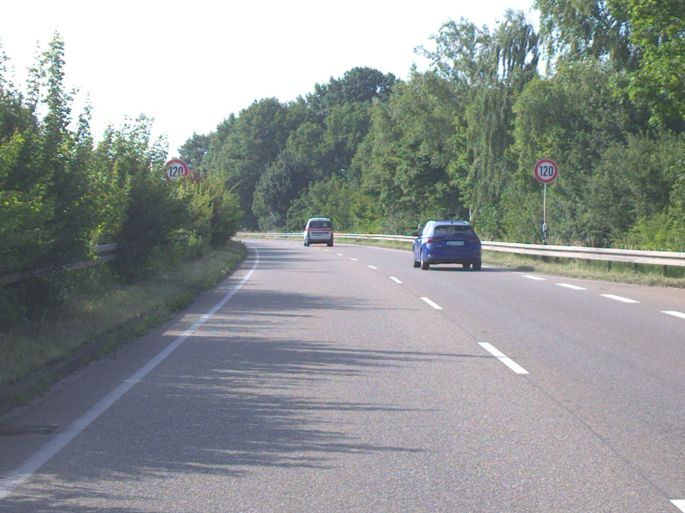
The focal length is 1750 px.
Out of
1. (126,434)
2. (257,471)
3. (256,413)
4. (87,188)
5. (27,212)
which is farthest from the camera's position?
(87,188)

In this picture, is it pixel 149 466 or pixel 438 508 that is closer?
pixel 438 508

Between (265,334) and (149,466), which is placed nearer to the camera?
(149,466)

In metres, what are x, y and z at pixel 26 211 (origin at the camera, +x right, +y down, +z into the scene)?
(-3.25, -0.47, 18.01)

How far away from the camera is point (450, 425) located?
12898 millimetres

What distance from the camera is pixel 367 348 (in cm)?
2021

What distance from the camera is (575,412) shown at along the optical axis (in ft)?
45.3

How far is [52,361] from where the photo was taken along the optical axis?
52.7 feet

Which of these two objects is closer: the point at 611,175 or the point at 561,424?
the point at 561,424

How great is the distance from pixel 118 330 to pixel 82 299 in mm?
2855

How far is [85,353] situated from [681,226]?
118 ft

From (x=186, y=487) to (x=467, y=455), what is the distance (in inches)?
86.6

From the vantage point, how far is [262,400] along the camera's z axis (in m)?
14.6

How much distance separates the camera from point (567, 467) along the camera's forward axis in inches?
424

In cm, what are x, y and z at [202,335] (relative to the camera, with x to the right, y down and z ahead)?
(-179, 100, 2240)

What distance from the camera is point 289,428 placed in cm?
1267

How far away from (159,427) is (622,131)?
4765cm

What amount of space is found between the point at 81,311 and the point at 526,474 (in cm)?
1109

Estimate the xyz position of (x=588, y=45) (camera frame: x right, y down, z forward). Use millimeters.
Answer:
(8862, -7551, 62773)

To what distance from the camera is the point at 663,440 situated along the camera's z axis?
12.0m

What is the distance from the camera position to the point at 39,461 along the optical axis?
11.0 meters

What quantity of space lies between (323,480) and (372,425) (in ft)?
8.90

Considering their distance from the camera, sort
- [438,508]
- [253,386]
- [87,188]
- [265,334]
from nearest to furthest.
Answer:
[438,508] → [253,386] → [87,188] → [265,334]
